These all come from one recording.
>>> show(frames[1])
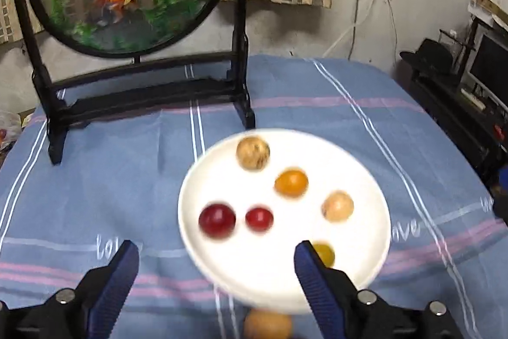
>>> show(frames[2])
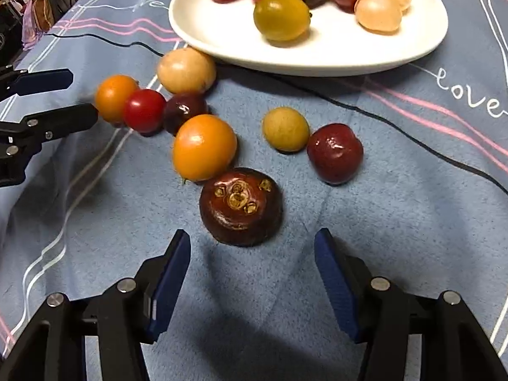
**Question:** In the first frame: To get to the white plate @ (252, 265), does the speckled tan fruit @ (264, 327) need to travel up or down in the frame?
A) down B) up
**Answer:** B)

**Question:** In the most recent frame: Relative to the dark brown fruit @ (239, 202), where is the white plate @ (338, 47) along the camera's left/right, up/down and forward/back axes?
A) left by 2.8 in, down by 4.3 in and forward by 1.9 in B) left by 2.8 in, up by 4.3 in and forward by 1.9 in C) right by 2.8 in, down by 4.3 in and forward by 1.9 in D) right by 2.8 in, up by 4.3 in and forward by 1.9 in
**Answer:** D)

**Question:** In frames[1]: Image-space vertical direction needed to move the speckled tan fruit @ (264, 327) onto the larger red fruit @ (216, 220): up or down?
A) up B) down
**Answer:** A)

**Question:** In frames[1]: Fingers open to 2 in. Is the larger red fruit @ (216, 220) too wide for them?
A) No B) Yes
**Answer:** A)

